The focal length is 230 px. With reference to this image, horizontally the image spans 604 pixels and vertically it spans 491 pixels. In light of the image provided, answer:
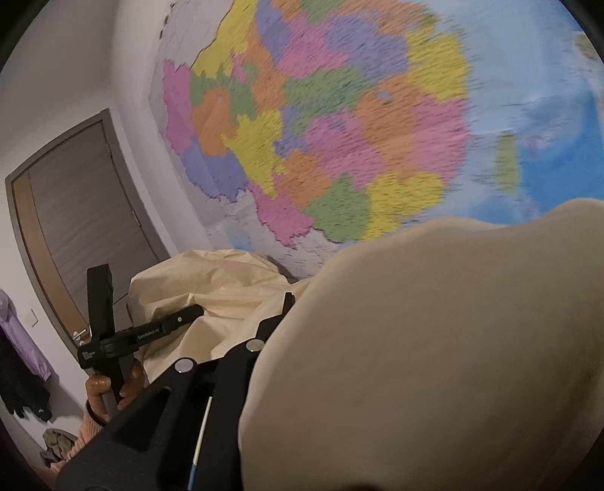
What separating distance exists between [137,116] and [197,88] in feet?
1.592

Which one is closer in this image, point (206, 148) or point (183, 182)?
point (206, 148)

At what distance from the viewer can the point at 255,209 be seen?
36.3 centimetres

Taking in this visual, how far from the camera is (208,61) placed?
0.758 ft

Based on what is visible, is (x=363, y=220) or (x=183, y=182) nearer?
(x=363, y=220)

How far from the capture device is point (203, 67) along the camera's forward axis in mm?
243

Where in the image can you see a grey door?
[82, 212]

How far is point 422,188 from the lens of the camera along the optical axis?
173mm

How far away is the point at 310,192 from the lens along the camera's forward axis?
0.862ft

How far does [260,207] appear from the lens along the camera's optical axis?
13.80 inches

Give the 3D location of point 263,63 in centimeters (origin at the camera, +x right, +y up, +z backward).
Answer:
(-4.3, 19.1, -19.0)

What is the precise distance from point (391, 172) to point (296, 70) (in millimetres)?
131

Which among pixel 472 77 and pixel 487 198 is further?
pixel 487 198

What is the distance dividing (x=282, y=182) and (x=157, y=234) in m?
1.133

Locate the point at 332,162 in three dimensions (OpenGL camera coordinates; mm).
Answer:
(28, 80, -219)

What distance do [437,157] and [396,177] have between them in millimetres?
42

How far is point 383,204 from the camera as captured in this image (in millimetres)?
209

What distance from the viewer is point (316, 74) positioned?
16.7 cm
